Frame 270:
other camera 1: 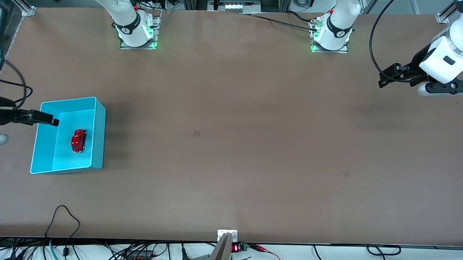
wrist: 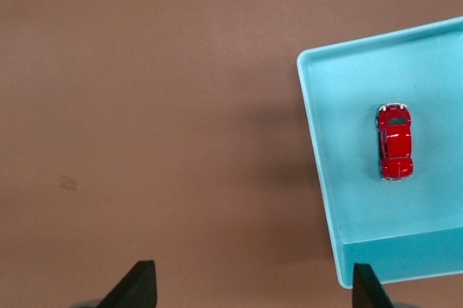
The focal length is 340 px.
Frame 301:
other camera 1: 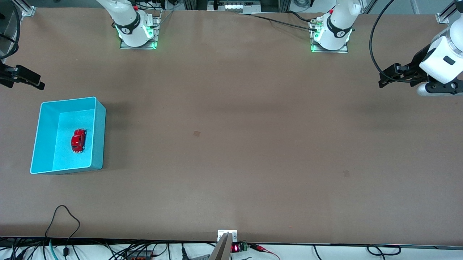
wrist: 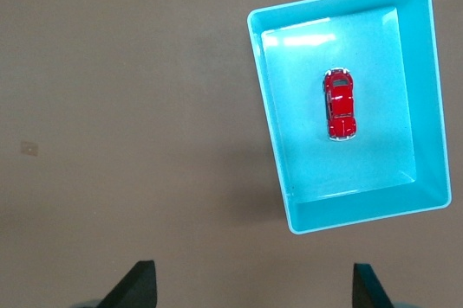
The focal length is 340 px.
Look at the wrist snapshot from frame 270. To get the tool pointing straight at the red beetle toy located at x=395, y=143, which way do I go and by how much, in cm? Right 17.5 cm, up 3.4 cm
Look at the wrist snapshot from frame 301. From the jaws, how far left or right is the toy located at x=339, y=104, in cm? Right 10.8 cm
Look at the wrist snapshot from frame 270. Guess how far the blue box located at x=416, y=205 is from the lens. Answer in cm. About 52.0 cm
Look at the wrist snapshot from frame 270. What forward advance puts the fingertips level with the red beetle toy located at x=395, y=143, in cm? About 30.5 cm
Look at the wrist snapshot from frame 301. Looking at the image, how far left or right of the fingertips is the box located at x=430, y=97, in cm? Right 22.8 cm
